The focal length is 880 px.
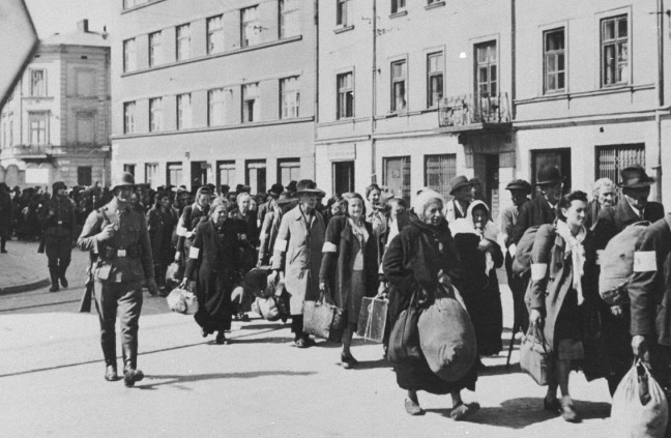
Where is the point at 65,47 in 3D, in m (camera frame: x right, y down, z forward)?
(-0.47, -0.30, 1.52)

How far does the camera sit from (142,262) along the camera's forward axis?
8396 millimetres

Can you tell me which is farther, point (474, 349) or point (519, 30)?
point (519, 30)

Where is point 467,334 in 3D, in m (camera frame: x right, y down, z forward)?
(1.00, 0.88, 6.69)

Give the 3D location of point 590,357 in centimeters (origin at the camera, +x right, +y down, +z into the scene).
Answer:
(198, 107, 685)

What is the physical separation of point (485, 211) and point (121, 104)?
119 ft

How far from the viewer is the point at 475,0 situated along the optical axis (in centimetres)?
2662

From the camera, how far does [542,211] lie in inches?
383

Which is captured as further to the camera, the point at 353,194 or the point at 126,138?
the point at 126,138

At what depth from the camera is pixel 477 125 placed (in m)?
25.7

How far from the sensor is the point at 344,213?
32.2 feet

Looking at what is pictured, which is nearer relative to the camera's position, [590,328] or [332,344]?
[590,328]

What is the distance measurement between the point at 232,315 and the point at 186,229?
1842 mm

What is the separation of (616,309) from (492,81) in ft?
70.3

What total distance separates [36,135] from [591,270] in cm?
584

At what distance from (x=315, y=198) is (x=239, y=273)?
4.83ft

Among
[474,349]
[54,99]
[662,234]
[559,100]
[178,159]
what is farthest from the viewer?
[178,159]

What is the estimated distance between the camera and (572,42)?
23833 mm

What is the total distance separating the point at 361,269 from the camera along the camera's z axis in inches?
373

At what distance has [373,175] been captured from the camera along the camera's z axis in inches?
1200

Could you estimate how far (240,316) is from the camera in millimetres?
12592

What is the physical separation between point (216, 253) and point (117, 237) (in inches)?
112

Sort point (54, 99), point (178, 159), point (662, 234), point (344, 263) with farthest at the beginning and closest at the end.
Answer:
1. point (178, 159)
2. point (344, 263)
3. point (662, 234)
4. point (54, 99)
